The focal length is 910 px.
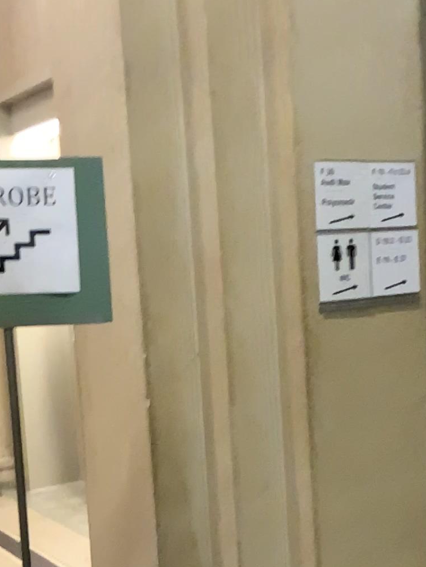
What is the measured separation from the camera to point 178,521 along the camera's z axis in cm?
288

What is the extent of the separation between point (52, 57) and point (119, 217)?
0.62 metres

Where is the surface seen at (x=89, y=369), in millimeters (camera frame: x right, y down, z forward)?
(-418, 295, 3090)

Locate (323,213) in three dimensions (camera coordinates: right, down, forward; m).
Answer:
(0.33, -0.21, 2.75)

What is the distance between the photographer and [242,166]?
2753 mm

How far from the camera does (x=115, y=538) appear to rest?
2.95 metres

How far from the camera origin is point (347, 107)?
280cm

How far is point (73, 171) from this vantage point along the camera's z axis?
222 cm

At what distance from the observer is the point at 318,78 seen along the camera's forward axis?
9.04 feet

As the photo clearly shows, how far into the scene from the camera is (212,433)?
9.28 ft

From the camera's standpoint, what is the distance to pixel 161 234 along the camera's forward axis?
2823 millimetres

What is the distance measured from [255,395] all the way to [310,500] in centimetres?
37

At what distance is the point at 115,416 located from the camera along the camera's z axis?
9.39 feet

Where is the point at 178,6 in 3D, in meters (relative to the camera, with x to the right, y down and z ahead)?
(-0.10, -0.83, 2.80)
